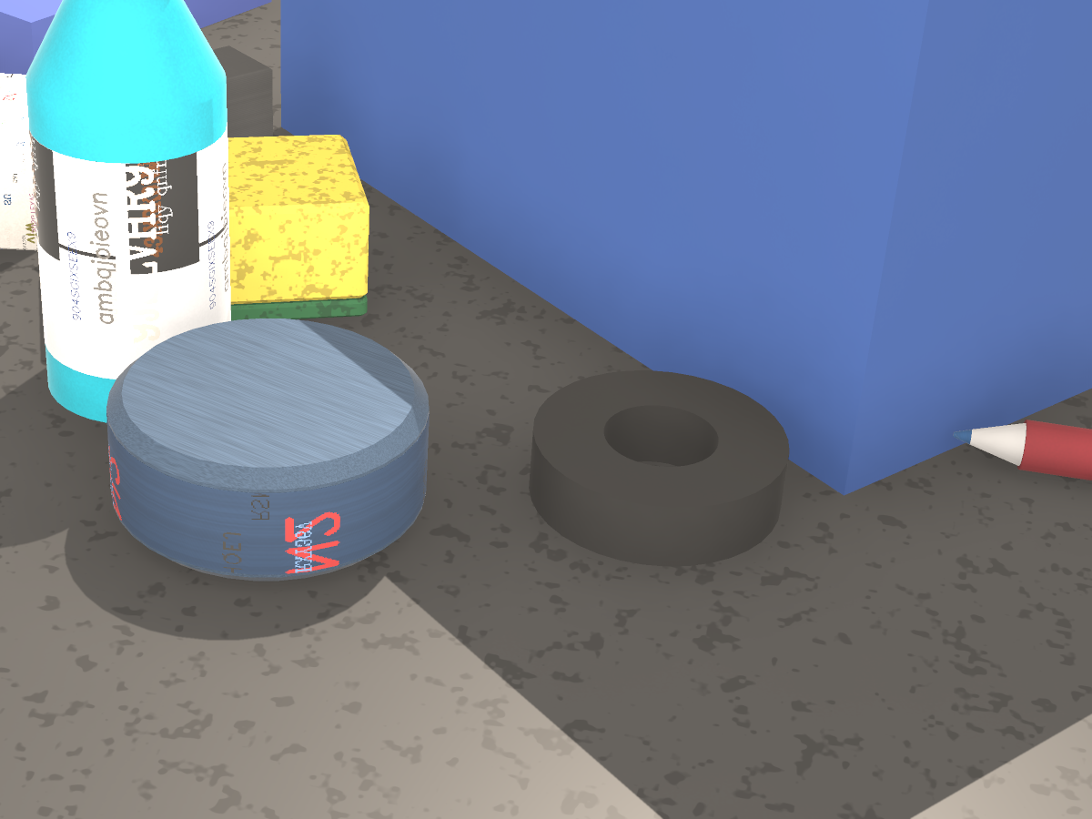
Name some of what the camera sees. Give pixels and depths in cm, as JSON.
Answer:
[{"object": "can", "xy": [267, 449], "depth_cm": 50.4}]

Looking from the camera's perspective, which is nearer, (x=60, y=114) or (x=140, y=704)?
(x=140, y=704)

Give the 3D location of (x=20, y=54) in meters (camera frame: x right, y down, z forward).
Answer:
(-0.204, -0.138, 0.773)

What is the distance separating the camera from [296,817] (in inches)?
17.39

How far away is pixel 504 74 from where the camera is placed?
0.640m

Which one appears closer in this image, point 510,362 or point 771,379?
point 771,379

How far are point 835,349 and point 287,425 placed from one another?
0.154m

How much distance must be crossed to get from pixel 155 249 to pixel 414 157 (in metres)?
0.165

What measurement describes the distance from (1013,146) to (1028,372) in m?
0.086

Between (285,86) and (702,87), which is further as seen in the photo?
(285,86)

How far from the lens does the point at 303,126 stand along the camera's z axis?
0.749 metres

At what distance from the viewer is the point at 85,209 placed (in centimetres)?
54.1

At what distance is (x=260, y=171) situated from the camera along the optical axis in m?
0.634

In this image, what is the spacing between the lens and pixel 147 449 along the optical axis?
1.654ft

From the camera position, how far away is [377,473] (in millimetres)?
509

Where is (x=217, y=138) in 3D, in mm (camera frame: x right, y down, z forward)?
(-90, -75, 550)

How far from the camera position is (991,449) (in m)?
0.582

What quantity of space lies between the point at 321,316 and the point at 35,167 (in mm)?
117
